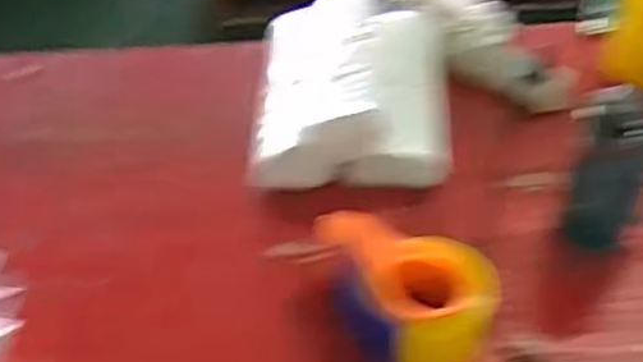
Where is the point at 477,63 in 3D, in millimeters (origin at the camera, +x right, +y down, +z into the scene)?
(183, -138, 987)

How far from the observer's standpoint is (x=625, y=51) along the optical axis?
3.305 feet

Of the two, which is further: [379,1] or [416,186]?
[379,1]

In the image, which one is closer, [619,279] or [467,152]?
[619,279]

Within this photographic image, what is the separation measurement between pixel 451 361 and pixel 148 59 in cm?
54.3

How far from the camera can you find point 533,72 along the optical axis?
0.967 meters

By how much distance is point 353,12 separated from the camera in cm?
103.1

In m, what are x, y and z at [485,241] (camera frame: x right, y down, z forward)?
(0.168, 0.062, 0.862)

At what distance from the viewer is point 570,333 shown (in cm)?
79.3

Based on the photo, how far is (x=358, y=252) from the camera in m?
0.755

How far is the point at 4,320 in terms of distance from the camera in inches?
26.96

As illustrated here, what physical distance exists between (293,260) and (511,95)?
0.330m

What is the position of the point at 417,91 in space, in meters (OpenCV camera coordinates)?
(0.107, -0.100, 0.935)

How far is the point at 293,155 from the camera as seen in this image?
2.931 ft

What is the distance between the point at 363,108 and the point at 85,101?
0.343 meters

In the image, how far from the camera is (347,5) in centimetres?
103.9

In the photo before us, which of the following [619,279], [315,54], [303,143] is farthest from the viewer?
[315,54]

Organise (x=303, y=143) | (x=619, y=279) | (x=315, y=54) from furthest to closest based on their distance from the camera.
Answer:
(x=315, y=54)
(x=303, y=143)
(x=619, y=279)

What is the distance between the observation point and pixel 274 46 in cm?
102.0

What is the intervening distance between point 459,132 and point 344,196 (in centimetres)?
15.5

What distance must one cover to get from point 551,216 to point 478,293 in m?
0.162

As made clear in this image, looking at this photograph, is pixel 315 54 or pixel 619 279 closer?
pixel 619 279
